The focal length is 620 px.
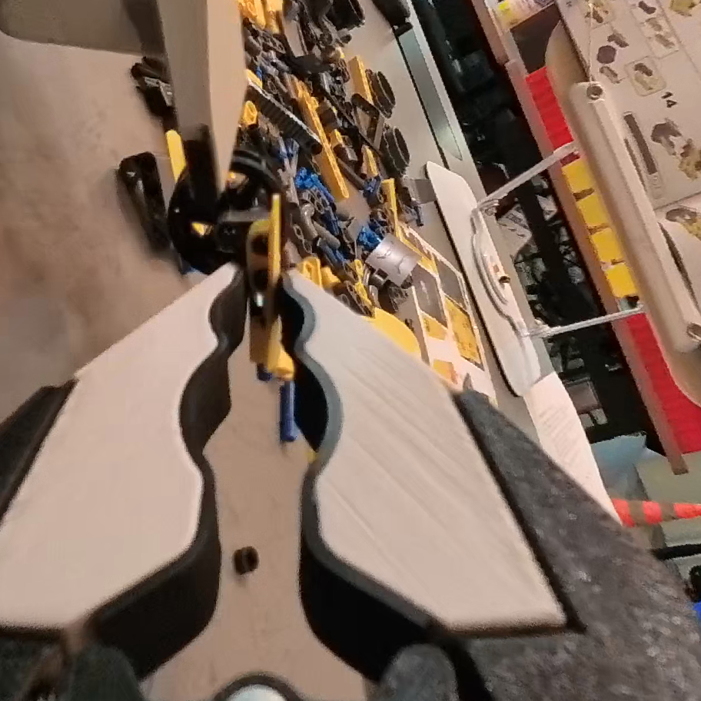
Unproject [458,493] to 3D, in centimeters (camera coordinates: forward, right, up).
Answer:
(8.2, 1.3, -1.8)

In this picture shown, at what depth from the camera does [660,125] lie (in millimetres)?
481

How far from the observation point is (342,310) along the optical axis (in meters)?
0.12

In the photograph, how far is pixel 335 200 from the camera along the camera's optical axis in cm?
34.6

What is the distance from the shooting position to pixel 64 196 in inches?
6.63

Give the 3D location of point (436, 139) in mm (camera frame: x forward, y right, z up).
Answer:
(651, 84, 220)

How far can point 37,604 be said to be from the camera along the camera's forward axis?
6.2 cm

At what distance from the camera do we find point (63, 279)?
0.16 m

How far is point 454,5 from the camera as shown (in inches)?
72.49

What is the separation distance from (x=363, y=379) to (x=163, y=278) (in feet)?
0.39

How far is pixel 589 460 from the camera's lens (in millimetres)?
739

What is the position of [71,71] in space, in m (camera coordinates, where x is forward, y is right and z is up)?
(0.188, -0.091, 0.091)

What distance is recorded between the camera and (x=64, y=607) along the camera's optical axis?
2.46 inches
